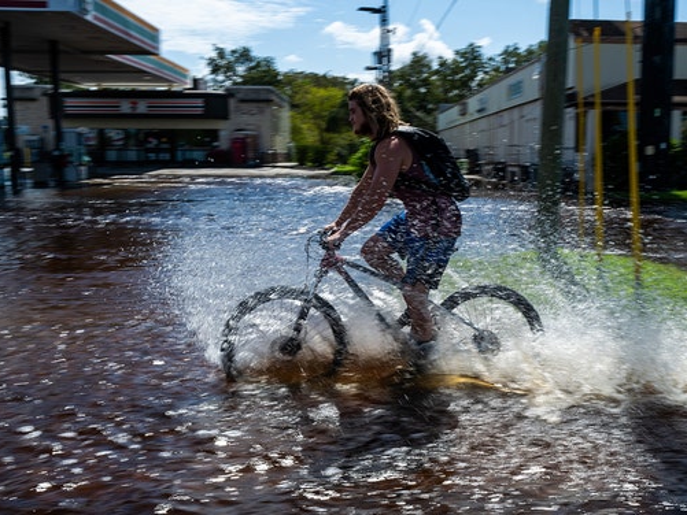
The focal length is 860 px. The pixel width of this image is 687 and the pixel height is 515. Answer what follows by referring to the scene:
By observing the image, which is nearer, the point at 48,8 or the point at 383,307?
the point at 383,307

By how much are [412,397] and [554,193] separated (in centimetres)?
510

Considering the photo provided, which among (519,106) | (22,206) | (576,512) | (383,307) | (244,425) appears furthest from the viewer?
(519,106)

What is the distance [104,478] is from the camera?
3962mm

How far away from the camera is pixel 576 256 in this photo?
10849 millimetres

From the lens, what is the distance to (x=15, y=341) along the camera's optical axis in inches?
268

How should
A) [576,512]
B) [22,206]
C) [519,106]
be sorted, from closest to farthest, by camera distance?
[576,512]
[22,206]
[519,106]

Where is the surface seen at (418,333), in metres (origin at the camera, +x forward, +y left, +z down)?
(5.59, -0.49, 0.49)

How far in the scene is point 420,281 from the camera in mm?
5402

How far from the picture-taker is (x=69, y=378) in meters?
5.73

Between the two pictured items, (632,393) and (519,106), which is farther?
(519,106)

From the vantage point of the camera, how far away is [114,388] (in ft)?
18.0

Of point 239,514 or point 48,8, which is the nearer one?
point 239,514

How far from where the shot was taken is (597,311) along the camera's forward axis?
22.8 ft

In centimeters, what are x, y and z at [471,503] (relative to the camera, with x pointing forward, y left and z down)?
(367, -54, 105)

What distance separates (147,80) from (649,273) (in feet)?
147

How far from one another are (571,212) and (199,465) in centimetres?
1575

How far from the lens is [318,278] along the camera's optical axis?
541cm

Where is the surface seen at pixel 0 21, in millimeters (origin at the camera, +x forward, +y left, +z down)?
(27181, 10824, -7468)

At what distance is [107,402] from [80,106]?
50.9 m

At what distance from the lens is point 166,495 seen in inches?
148

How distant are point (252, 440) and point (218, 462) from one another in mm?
332

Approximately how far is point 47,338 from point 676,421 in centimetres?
476
